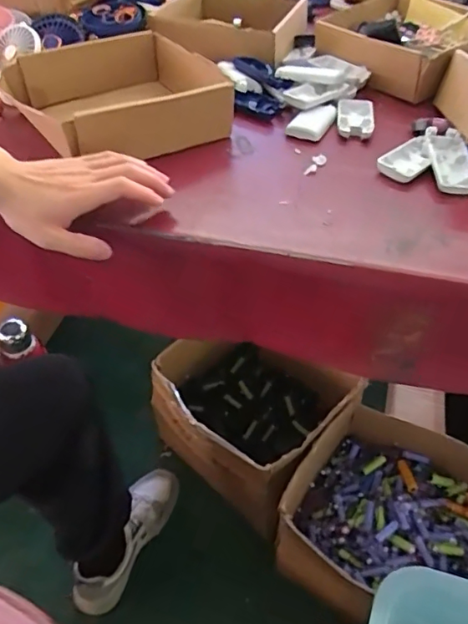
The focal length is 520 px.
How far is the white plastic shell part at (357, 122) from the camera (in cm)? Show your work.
Opposite edges: (355, 99), (355, 139)
Real span ~ 5.2 cm
Apparent span = 139 - 99 = 40 px
Distance = focal length * real span / apparent span = 520 * 5.2 / 40 = 67.6 cm
